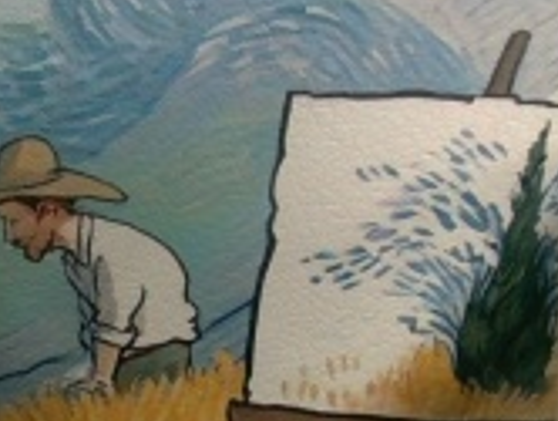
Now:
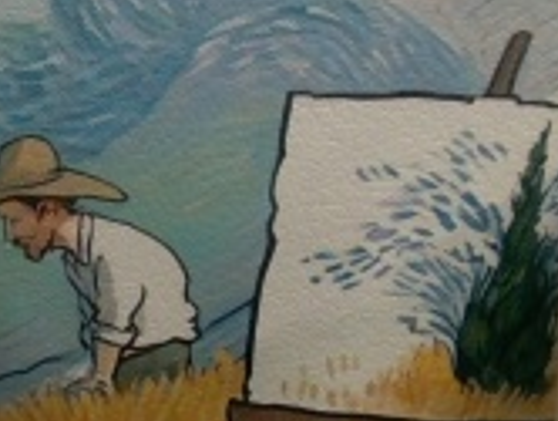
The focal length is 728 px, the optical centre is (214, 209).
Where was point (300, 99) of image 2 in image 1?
moved
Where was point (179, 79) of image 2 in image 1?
moved
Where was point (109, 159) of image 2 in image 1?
moved
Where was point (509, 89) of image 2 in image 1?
moved
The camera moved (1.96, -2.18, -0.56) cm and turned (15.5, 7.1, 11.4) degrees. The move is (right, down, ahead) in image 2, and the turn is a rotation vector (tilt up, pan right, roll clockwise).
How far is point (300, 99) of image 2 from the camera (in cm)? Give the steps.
In image 1: it moved, so can't triangulate
Estimated depth ≈ 8.0 cm
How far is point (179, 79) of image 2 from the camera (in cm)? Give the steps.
In image 1: it moved, so can't triangulate
Estimated depth ≈ 7.9 cm
